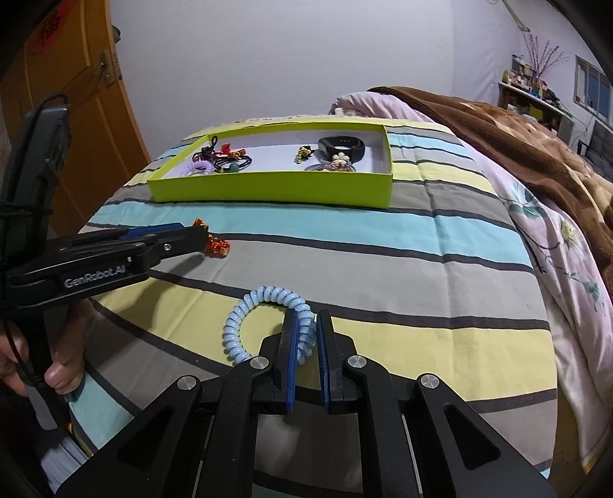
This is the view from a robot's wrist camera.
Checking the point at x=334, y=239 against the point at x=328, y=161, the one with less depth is the point at x=334, y=239.
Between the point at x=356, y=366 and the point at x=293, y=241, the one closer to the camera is the point at x=356, y=366.
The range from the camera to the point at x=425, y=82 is 1.12 m.
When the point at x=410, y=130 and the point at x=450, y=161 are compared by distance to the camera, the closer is the point at x=450, y=161.
